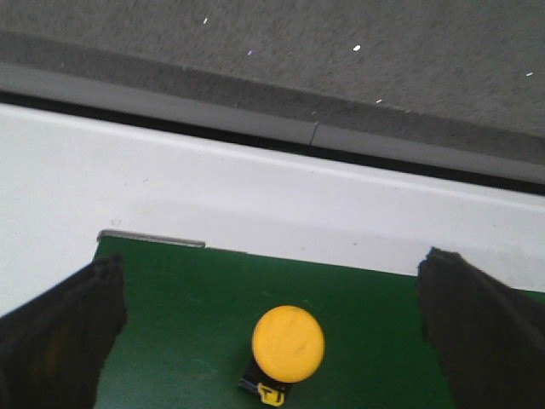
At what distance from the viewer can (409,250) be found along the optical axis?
421 mm

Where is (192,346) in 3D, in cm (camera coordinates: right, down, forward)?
(-5.3, 10.5, 27.5)

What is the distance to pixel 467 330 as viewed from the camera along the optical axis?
82mm

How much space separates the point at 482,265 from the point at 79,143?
42.6cm

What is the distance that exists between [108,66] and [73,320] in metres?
0.362

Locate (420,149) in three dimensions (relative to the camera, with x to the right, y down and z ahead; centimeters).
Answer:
(16.0, -3.9, 45.6)

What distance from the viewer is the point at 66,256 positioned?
0.357 meters

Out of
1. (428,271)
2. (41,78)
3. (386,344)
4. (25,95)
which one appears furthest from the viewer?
(25,95)

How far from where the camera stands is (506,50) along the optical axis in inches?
19.29

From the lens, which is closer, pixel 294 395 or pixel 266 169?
pixel 294 395

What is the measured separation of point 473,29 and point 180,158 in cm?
37.8

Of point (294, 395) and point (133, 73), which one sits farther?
point (133, 73)

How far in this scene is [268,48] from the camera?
0.415 m

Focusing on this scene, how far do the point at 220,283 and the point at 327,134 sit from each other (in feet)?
0.711

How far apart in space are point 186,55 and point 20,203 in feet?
0.656

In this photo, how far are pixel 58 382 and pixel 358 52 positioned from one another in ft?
1.394

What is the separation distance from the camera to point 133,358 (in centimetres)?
26.6

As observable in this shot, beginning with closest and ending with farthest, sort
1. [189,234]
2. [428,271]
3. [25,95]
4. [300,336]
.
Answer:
1. [428,271]
2. [300,336]
3. [189,234]
4. [25,95]

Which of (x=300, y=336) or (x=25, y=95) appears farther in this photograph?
(x=25, y=95)

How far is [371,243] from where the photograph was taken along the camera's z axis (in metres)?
0.417

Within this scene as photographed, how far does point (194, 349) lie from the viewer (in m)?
0.274

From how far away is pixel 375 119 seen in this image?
417mm

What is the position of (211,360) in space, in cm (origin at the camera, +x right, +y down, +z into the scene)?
(-4.0, 11.3, 27.2)
